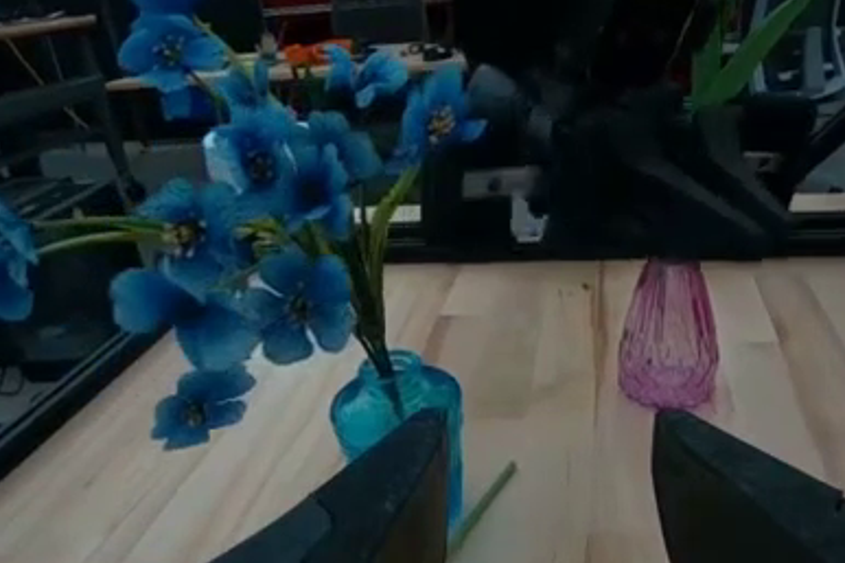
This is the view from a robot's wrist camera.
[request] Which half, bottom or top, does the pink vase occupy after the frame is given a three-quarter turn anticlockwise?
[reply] Bottom.
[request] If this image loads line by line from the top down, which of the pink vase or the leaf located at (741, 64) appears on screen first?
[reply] The leaf.
